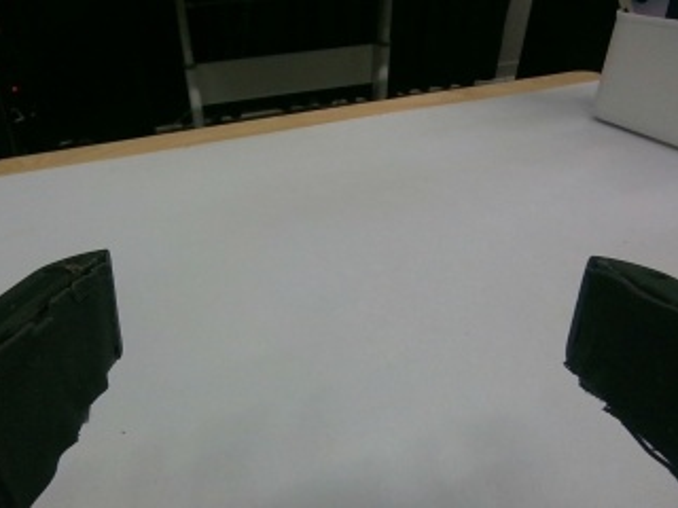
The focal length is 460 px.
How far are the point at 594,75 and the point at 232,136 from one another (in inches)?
19.82

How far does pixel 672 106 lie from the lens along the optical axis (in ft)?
1.330

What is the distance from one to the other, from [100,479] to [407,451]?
115 mm

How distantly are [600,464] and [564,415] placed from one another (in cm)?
2.1

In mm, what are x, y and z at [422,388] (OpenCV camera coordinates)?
(36, 58, 202)

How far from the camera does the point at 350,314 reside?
9.41 inches

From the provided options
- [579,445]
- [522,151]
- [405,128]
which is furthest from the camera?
[405,128]

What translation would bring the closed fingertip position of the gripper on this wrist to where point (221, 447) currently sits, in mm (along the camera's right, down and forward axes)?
(-46, 68, 61)

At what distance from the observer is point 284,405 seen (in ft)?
0.631

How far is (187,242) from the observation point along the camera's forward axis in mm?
288

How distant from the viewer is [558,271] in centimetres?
27.2

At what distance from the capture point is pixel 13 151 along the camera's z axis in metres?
1.193

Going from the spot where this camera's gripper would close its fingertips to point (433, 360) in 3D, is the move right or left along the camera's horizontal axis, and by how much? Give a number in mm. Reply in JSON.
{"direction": "right", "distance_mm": 43}

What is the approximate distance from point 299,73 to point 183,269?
5.450 ft

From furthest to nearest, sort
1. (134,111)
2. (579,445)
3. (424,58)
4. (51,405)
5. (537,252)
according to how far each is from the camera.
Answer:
(424,58) → (134,111) → (537,252) → (579,445) → (51,405)

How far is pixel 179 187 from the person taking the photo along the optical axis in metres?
0.349

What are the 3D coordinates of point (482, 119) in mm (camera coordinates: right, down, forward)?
(143, -136, 477)

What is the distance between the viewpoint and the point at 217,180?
0.359 meters

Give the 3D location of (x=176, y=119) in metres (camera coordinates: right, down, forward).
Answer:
(-0.611, -0.505, 1.682)

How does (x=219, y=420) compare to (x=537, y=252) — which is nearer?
(x=219, y=420)

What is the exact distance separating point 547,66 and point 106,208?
1488 millimetres

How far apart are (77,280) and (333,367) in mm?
149

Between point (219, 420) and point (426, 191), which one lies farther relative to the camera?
point (426, 191)

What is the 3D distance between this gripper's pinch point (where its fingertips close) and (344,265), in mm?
159

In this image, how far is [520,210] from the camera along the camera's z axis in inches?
12.91

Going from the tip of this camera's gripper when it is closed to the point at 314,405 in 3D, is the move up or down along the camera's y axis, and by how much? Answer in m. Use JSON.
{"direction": "down", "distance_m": 0.056}

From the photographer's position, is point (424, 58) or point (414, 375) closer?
point (414, 375)
